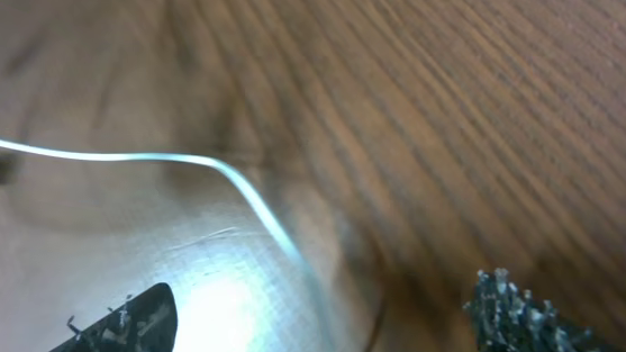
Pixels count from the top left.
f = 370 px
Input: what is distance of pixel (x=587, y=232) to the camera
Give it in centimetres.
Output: 12.9 centimetres
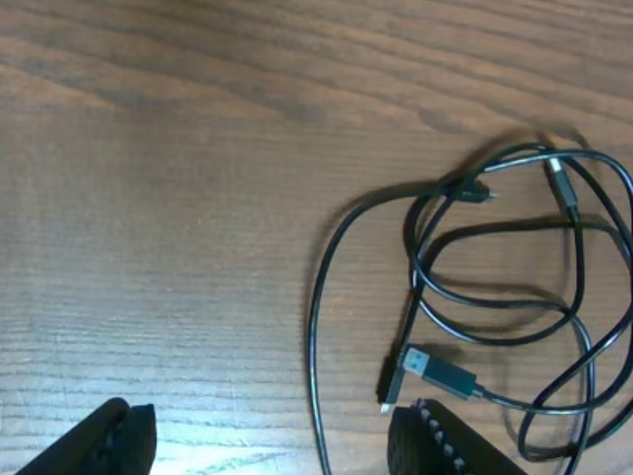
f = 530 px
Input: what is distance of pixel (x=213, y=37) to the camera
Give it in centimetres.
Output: 26.9 centimetres
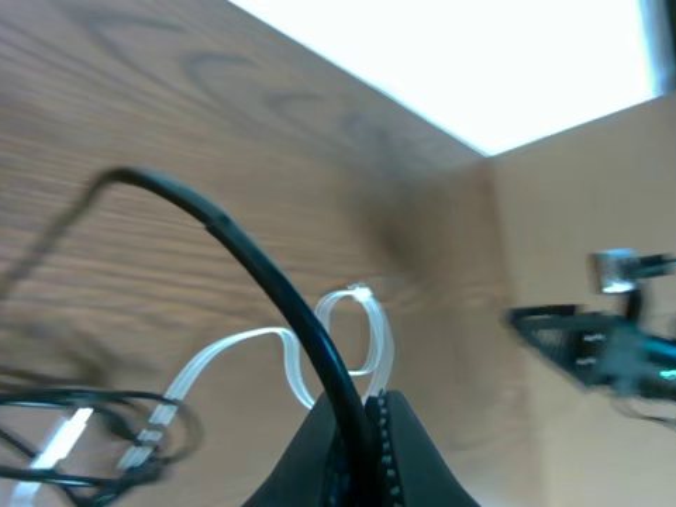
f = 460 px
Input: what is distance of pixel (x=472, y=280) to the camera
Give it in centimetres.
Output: 85.9 centimetres
